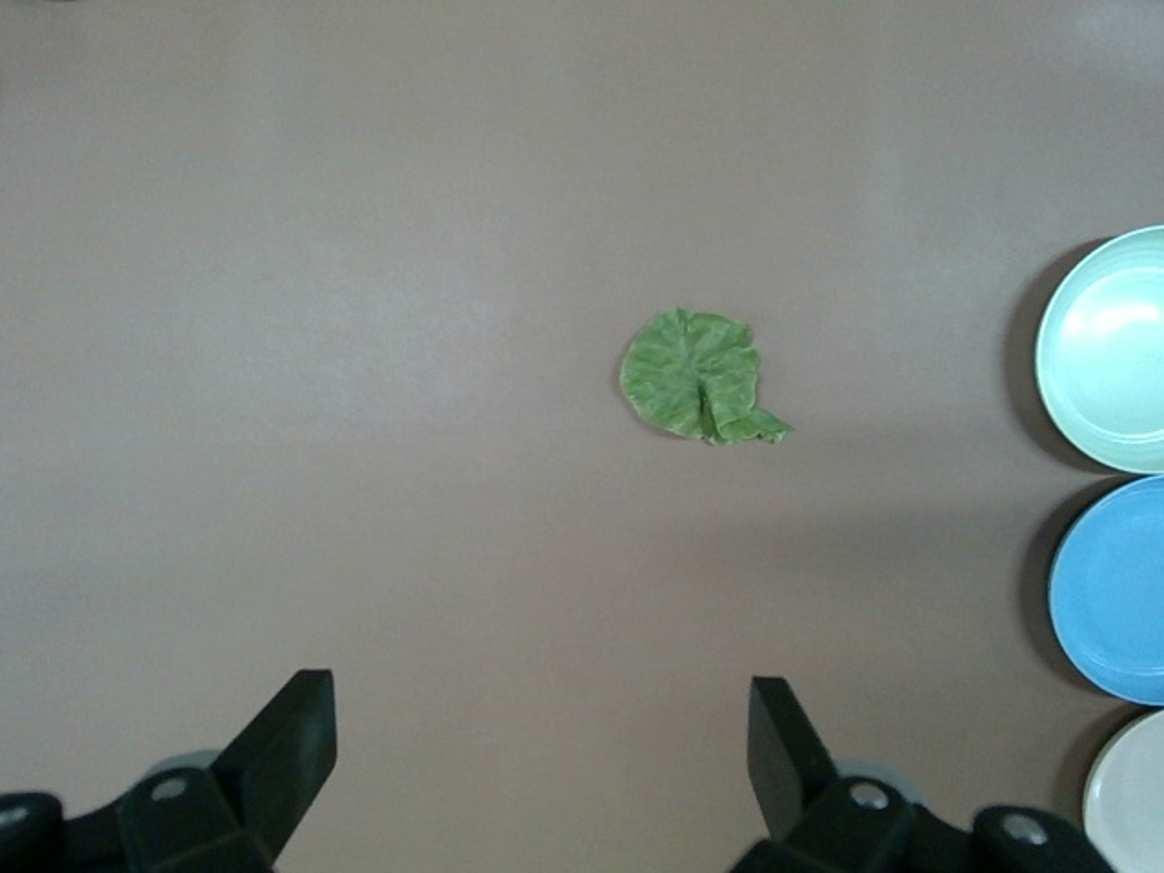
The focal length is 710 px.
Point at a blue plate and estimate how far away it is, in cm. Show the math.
Location: (1110, 562)
Edges: (1106, 495), (1106, 690)
Span in the image = 690 − 495 = 195 px
True span ≈ 16.5 cm
Distance = focal length × true span / span in the image = 710 × 16.5 / 195 = 60.1 cm
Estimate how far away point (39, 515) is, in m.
0.625
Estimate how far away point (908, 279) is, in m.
0.584
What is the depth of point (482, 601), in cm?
62.1
